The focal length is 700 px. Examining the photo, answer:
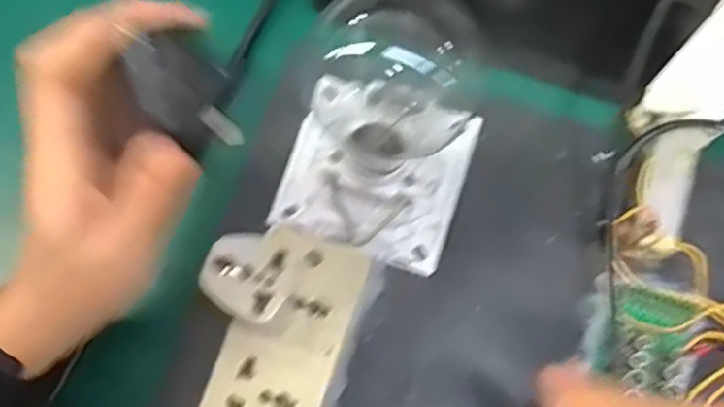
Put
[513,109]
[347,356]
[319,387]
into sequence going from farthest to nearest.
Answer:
[513,109] → [347,356] → [319,387]

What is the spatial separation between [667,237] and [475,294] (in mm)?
93

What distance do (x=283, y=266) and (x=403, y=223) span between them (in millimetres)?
83

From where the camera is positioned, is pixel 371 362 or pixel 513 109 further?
pixel 513 109

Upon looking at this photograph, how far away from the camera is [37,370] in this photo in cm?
27.8

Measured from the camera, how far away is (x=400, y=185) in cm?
34.6

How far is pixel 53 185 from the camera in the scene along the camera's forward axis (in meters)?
0.247

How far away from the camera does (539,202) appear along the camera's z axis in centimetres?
36.8

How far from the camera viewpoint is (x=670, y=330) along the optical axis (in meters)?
0.338

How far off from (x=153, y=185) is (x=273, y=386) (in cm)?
12.1

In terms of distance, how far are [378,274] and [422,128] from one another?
0.080 m

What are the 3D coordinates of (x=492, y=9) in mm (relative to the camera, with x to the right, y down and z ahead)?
(71, -106, 396)

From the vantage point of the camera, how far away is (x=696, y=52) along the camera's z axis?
1.232ft

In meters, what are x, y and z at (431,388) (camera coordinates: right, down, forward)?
(0.034, 0.091, 0.340)

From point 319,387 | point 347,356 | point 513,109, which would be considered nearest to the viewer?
point 319,387

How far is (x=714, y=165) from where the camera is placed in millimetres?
368

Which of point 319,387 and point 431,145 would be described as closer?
point 319,387

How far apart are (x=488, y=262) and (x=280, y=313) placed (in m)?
0.110

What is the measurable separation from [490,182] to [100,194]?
20.0 centimetres

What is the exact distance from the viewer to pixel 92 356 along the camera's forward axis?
35.5cm

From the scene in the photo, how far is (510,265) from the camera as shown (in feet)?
1.171

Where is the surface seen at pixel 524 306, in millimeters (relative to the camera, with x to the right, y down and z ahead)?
(80, 52, 349)

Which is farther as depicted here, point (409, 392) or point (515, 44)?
point (515, 44)
